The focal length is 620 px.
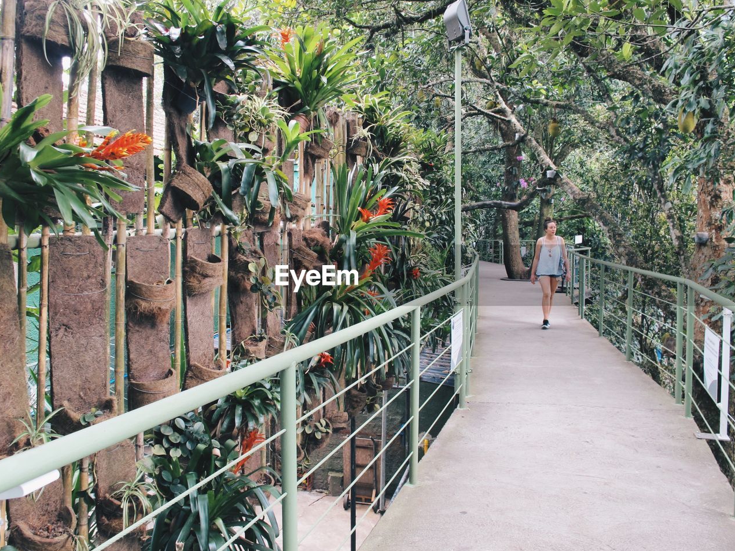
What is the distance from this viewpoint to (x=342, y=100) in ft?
19.2

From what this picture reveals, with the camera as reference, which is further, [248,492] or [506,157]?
[506,157]

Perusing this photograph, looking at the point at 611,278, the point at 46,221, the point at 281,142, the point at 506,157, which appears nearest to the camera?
the point at 46,221

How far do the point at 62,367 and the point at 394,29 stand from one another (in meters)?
7.07

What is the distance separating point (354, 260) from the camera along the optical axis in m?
4.40

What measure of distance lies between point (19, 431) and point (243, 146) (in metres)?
1.71

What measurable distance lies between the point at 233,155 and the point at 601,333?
591 centimetres

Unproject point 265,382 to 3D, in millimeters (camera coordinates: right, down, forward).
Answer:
(-545, 569, 3298)

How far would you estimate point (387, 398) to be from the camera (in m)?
8.79

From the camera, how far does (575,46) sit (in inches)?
275

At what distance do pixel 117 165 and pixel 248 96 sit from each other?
1327 millimetres

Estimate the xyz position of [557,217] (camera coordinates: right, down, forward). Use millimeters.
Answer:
(4917, -1489, 16008)

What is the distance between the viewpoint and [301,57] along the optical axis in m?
3.81

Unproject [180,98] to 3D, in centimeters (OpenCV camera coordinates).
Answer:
(-89, -85, 295)

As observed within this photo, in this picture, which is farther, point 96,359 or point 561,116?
point 561,116

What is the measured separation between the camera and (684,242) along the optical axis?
7300 millimetres

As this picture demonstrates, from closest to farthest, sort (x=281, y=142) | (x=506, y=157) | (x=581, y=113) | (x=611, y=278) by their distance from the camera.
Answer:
(x=281, y=142)
(x=581, y=113)
(x=611, y=278)
(x=506, y=157)

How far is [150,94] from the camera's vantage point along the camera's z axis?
2.74 meters

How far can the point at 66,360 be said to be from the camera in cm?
230

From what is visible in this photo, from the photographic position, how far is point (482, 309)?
34.0 feet

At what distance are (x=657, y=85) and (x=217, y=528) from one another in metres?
6.77

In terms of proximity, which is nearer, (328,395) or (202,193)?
(202,193)

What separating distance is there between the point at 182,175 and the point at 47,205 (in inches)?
33.8
